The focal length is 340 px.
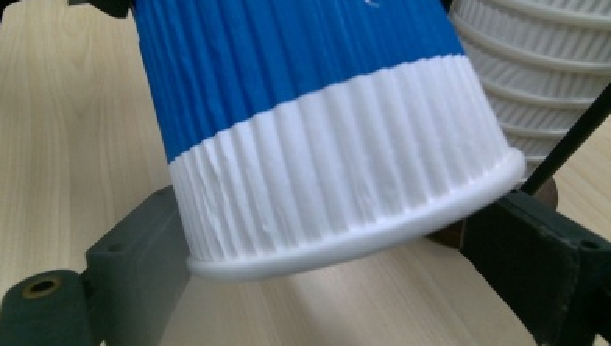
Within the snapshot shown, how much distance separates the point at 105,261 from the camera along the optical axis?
63 millimetres

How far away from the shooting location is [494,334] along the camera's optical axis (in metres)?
0.157

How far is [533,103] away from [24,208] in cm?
26.2

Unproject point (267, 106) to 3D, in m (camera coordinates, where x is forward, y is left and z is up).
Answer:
(0.066, 0.007, 0.013)

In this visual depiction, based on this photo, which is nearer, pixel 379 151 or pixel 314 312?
pixel 379 151

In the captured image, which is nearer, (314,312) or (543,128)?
(543,128)

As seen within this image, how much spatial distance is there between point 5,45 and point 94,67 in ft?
0.327

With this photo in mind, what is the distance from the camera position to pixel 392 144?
0.205ft

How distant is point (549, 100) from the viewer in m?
0.127

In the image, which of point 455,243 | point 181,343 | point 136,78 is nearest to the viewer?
point 181,343

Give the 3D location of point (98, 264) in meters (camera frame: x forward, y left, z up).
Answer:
(0.063, 0.039, -0.017)

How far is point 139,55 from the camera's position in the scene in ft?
1.002

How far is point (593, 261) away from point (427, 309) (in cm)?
11.1

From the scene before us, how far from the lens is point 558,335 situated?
0.225 ft

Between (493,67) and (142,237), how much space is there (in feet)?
0.440

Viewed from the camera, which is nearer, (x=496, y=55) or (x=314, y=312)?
(x=496, y=55)

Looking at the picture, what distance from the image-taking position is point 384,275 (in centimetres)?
17.4

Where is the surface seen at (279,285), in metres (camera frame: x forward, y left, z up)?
(0.168, 0.013, -0.056)

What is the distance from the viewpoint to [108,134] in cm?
23.5

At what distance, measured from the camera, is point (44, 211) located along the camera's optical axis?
7.56 inches

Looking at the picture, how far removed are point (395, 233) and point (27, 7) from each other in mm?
470

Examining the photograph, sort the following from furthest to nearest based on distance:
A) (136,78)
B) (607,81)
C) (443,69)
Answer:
(136,78) > (607,81) > (443,69)
